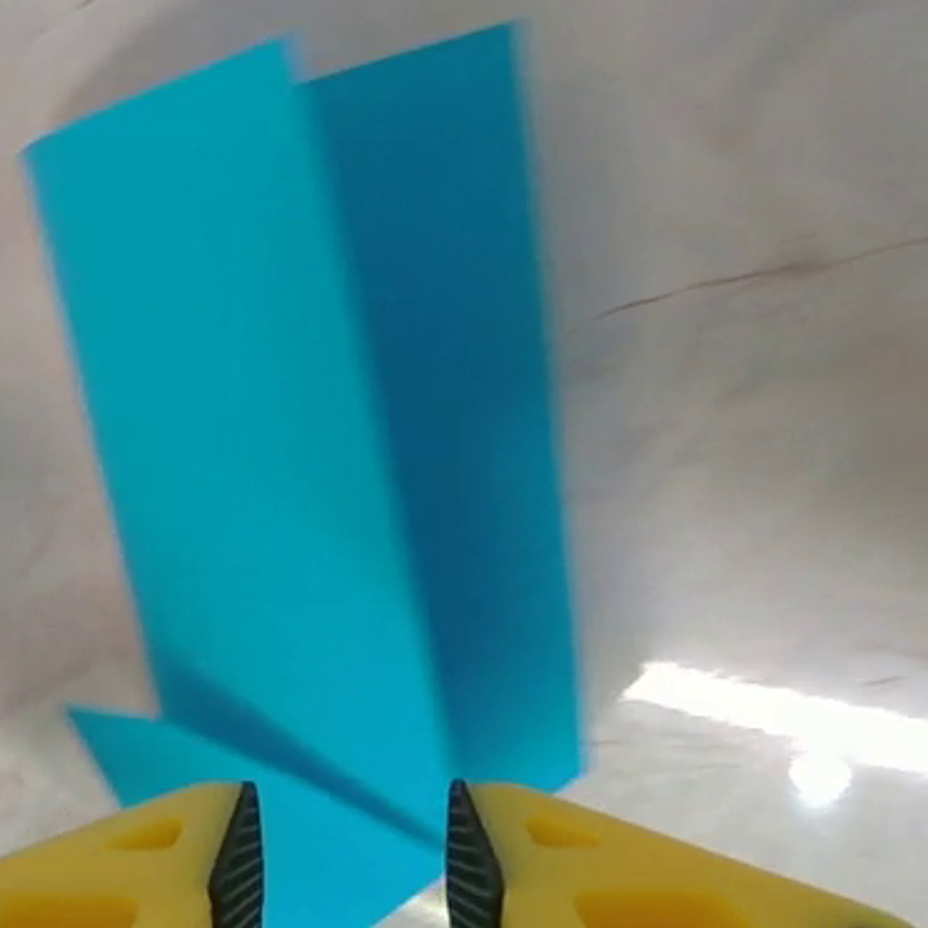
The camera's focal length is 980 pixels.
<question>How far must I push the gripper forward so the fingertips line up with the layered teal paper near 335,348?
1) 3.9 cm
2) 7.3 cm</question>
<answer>2)</answer>
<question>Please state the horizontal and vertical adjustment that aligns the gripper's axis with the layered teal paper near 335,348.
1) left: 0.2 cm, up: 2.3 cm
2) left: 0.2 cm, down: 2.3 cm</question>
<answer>1)</answer>
